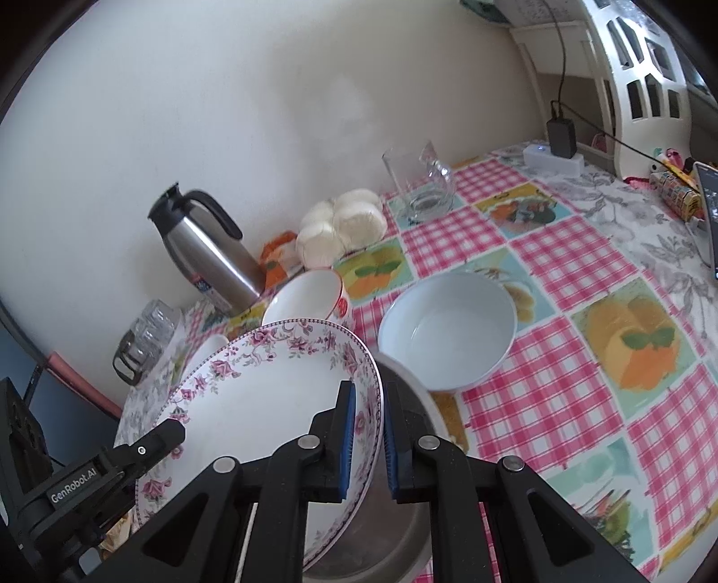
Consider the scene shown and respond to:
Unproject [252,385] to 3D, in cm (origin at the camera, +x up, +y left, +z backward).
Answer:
(-5.1, 8.2, -18.7)

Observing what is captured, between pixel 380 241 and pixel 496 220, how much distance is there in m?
0.184

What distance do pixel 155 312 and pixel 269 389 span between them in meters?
0.640

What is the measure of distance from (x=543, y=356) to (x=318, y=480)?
0.719ft

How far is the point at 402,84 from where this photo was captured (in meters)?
0.406

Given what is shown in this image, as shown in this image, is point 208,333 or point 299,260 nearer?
point 299,260

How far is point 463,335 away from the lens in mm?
229

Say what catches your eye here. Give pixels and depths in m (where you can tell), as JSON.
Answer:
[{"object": "pale round bowl", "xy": [449, 332], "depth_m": 0.237}, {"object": "glass mug", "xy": [418, 189]}, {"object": "floral plate", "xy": [269, 395], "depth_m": 0.177}]

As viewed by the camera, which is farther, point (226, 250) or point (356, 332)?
point (226, 250)

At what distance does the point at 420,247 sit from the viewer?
0.369 metres

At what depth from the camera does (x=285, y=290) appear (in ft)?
1.137

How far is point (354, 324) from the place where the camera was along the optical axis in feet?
1.107

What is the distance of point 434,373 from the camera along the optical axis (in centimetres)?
21.9

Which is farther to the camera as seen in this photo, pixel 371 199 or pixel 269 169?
pixel 269 169

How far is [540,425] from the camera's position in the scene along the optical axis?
0.171 metres

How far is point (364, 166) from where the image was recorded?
1.748 ft

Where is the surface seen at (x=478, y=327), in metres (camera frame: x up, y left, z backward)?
(-0.009, -0.099, -0.225)

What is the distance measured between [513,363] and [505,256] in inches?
5.54
